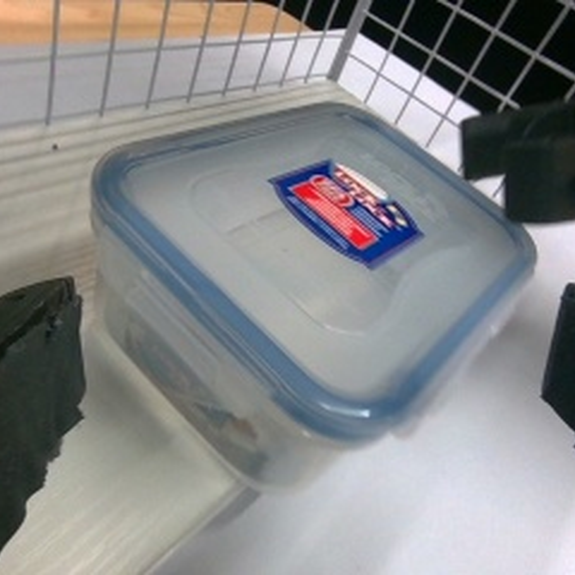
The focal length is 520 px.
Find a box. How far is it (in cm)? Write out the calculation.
Pixel: (298, 276)
Edges: (166, 137), (430, 402)
Apparent span = sqrt((430 - 166)^2 + (402 - 137)^2) = 374 px
Actual span: about 9.5 cm
Distance from the camera = focal length * actual span / apparent span = 520 * 9.5 / 374 = 13.2 cm
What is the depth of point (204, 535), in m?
0.137
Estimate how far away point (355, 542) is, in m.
0.150
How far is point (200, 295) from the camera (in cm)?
11.2
